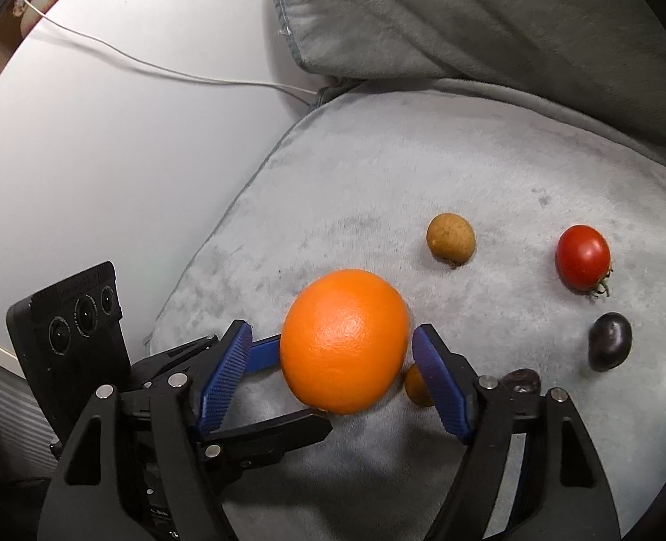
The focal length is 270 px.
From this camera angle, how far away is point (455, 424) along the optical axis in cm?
6.6

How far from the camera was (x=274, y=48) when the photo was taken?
25.4 cm

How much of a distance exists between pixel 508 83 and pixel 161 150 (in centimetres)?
35.8

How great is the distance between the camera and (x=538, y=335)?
10.7cm

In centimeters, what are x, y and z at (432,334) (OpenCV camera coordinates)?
(4.0, 2.6, 10.4)

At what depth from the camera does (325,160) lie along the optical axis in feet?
0.837

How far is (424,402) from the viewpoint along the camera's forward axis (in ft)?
0.380

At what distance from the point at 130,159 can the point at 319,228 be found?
8.95 inches

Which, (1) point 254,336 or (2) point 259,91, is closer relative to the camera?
(1) point 254,336

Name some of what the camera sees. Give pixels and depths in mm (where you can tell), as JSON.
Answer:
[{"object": "small orange fruit", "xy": [417, 385]}, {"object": "large orange", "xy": [347, 340], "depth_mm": 111}, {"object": "red tomato", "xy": [582, 257]}, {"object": "cable", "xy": [150, 66]}, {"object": "brown longan-like fruit", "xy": [451, 238], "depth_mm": 137}, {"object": "grey plush cushion", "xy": [415, 175], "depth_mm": 190}]

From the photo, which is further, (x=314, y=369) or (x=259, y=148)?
(x=259, y=148)

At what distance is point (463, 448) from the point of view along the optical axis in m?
0.103

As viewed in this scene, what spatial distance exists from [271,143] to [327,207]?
16.9cm

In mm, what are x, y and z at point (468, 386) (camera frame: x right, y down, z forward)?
(42, 37, 72)

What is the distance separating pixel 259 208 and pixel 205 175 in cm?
8.8

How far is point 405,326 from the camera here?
126 millimetres

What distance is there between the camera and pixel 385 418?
13.0 centimetres

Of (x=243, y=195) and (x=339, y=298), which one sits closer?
(x=339, y=298)
